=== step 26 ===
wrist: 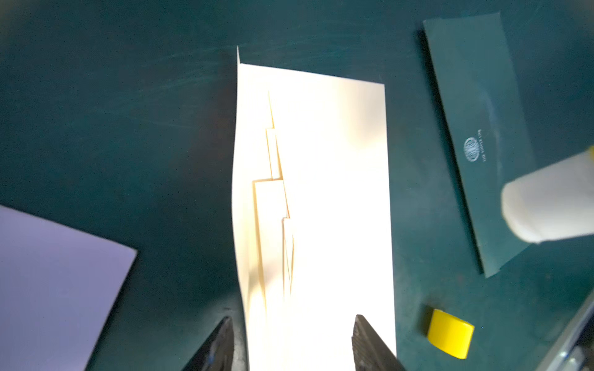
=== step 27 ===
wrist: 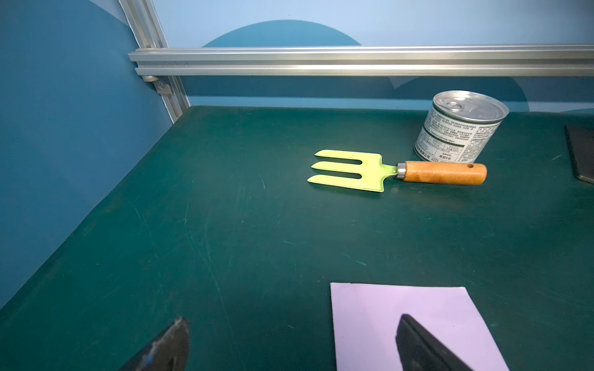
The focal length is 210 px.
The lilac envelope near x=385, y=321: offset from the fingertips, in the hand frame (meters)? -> right: 0.071 meters, down: 0.064 meters and forward: 0.041 meters
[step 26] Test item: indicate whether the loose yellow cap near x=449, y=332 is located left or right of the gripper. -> right
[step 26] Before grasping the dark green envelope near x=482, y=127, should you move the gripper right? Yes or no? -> yes
